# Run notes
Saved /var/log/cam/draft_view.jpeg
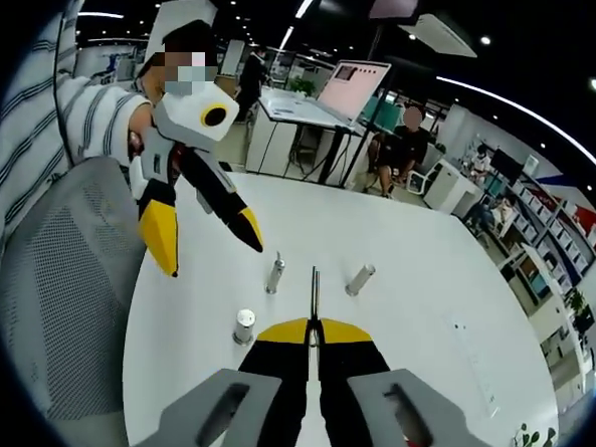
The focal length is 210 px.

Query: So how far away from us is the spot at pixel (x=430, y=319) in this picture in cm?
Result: 33.3 cm
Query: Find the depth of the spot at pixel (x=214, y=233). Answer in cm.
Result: 35.4 cm
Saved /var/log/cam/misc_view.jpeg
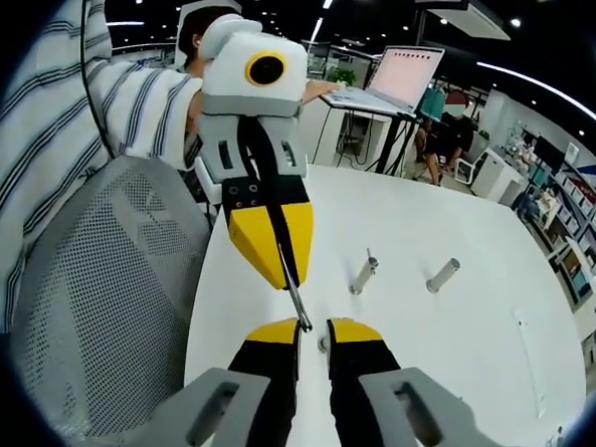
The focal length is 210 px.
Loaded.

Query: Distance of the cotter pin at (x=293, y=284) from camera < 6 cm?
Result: nope
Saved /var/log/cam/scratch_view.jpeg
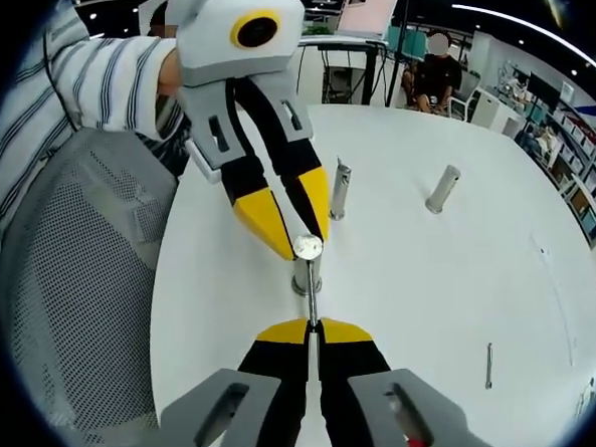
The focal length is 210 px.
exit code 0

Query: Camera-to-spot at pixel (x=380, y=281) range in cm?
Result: 18.3 cm
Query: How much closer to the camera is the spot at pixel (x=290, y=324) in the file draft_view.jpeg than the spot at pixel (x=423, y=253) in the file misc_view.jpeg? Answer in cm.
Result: 23.6 cm
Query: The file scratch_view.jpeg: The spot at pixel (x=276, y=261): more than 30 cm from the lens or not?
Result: nope
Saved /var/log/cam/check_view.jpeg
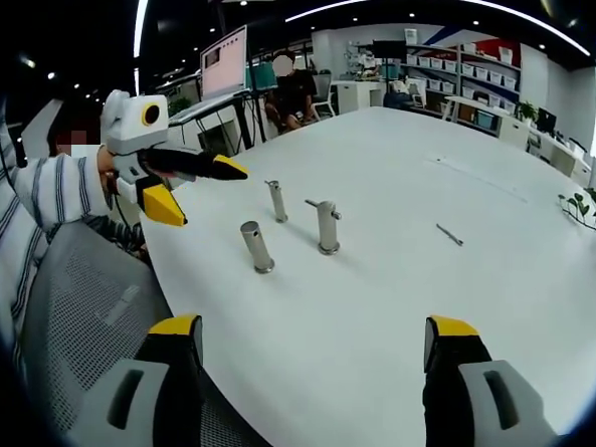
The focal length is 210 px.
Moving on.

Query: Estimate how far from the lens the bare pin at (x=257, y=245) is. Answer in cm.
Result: 22.1 cm
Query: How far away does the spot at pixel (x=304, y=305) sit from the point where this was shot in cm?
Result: 20.7 cm
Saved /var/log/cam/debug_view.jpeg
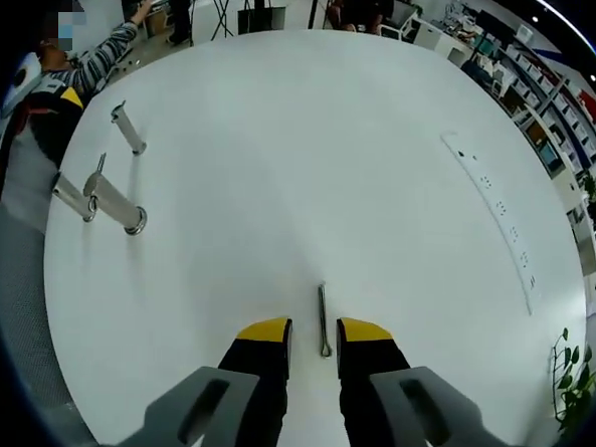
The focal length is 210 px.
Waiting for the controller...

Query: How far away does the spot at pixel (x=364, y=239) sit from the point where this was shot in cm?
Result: 15.8 cm
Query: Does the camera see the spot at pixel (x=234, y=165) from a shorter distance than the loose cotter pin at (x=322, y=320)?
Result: nope
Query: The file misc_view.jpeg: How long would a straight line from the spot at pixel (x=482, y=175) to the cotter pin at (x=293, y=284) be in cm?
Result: 362.5 cm
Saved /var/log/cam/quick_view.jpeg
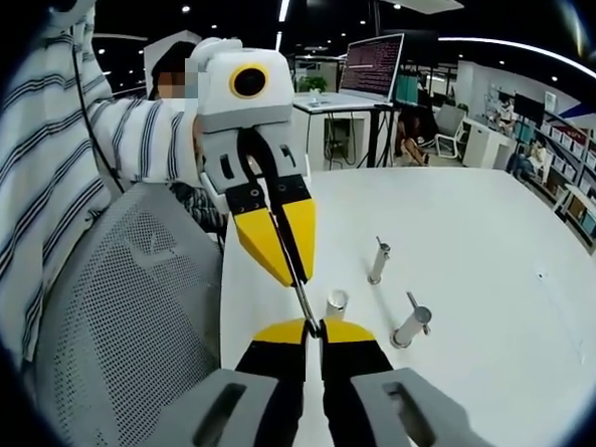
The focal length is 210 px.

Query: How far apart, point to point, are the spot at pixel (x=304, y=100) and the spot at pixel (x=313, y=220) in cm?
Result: 64.1 cm
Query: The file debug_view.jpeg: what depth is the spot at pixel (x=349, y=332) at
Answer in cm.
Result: 9.0 cm
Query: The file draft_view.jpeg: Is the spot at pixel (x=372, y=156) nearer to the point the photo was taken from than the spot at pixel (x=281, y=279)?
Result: nope
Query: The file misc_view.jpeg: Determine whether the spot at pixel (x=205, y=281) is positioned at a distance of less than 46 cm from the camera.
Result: yep
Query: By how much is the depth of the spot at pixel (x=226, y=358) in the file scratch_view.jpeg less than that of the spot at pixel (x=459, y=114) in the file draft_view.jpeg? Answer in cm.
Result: 375.0 cm
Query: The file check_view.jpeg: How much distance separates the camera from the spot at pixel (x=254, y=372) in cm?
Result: 15.5 cm
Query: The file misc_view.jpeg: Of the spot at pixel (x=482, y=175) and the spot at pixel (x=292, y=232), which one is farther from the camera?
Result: the spot at pixel (x=482, y=175)
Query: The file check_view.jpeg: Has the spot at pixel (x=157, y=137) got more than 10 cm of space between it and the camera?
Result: yep
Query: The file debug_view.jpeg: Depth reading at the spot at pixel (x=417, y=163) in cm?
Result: 19.8 cm
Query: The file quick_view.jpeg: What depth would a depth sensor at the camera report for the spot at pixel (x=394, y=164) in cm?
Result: 207.1 cm
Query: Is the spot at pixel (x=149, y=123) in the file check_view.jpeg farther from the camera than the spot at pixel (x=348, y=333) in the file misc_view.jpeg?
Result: yep
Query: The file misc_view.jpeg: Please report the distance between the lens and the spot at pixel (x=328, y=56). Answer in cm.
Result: 367.1 cm
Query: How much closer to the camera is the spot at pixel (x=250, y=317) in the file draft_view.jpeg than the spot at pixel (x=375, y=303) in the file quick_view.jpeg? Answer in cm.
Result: 4.3 cm
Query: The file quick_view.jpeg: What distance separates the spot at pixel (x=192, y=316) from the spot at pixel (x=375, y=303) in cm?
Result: 22.9 cm
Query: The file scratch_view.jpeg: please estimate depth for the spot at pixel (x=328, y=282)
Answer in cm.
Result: 18.4 cm
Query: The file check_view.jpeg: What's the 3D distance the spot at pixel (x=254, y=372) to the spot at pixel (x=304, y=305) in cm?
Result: 8.6 cm
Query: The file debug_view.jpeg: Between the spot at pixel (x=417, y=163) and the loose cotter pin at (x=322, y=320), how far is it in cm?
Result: 18.4 cm
